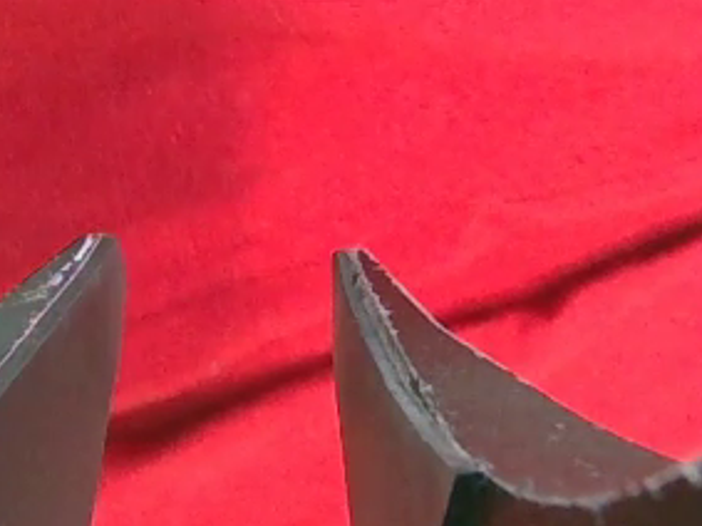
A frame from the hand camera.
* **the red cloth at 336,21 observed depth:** 6.7 inches
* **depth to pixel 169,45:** 6.3 inches
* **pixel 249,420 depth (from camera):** 8.3 inches
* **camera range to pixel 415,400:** 3.5 inches
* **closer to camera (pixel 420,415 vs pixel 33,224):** pixel 420,415
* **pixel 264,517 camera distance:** 9.1 inches
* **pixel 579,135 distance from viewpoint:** 8.5 inches
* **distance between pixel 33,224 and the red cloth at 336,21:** 2.5 inches
